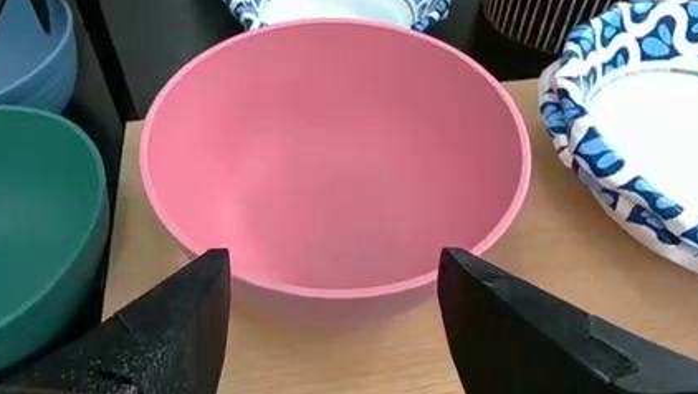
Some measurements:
Depth of the surface at (224,224) from the viewer (m)? A rough figure will do. Answer in JSON.
Answer: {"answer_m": 0.24}
How far away from the viewer does the surface at (589,302) sit (m)? A rough figure will do. Answer in JSON.
Answer: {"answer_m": 0.25}
Determine the distance from the surface at (647,242) to the surface at (224,224). [m] A rough figure will do. Answer in JSON.
Answer: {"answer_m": 0.18}
What is the true 3D distance from the surface at (348,341) to the surface at (488,91) (m)? A rough figure will do. Answer in JSON.
Answer: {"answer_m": 0.12}
Along the viewing direction, how far away is the surface at (348,341) (m)? A rough figure will do. Answer in JSON.
Answer: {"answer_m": 0.23}
Quick sanity check: the surface at (81,277) more than 0.52 m out from the camera? Answer in JSON.
Answer: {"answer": false}
Tell me the distance from the viewpoint to the surface at (277,53). [m] A rough figure will do. Answer in JSON.
Answer: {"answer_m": 0.25}
